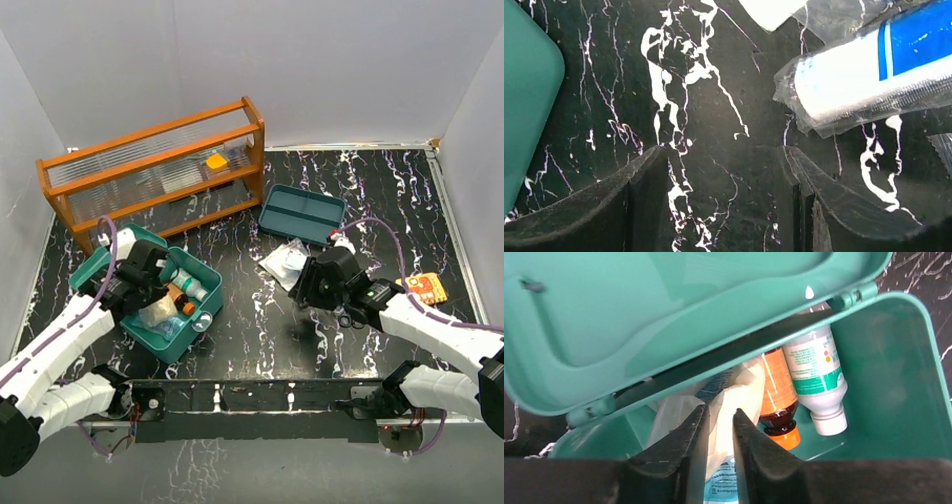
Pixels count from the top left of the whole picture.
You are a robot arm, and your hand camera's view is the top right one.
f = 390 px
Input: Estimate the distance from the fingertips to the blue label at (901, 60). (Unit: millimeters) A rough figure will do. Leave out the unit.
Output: 76
